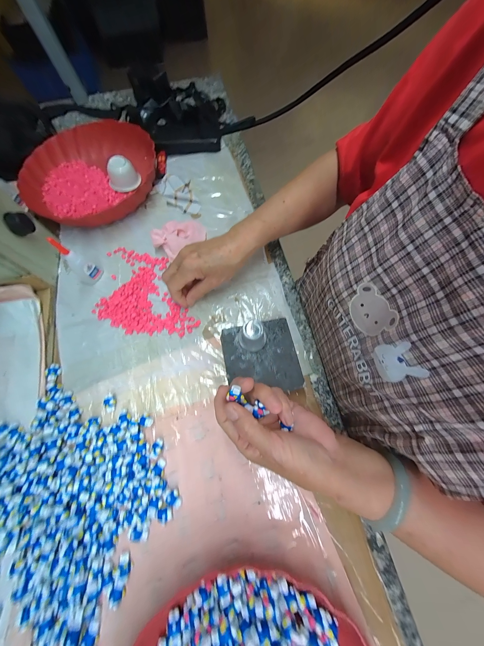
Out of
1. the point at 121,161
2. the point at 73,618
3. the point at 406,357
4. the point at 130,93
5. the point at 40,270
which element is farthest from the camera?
the point at 130,93

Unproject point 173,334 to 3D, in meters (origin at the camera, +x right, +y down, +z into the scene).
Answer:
(-0.103, 0.017, 0.328)

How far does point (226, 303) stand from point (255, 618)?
13.28 inches

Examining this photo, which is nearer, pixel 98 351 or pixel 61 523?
pixel 61 523

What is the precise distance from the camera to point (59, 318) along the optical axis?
0.346m

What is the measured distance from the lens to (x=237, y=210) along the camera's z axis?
0.412 metres

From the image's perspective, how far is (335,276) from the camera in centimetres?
24.2

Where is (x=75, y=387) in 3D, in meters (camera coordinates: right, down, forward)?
(-0.235, 0.090, 0.308)

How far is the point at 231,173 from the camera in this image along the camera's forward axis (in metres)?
0.450

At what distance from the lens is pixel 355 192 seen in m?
0.304

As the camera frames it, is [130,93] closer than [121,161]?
No

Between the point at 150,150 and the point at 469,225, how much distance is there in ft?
1.662

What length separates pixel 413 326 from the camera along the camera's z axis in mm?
173

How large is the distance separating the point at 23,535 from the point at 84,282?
0.324 meters

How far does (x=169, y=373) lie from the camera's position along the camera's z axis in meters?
0.308

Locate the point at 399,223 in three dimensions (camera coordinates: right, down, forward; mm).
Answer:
(135, -85, 187)

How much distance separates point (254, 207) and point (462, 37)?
30.5cm

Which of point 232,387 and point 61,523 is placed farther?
point 61,523

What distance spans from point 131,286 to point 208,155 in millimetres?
345

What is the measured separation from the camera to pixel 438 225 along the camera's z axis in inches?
6.39

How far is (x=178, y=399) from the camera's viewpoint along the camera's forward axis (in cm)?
29.7

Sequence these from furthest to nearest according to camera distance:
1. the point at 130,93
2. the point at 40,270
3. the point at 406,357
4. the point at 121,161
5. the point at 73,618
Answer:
1. the point at 130,93
2. the point at 121,161
3. the point at 40,270
4. the point at 73,618
5. the point at 406,357

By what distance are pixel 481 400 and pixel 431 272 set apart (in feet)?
0.309
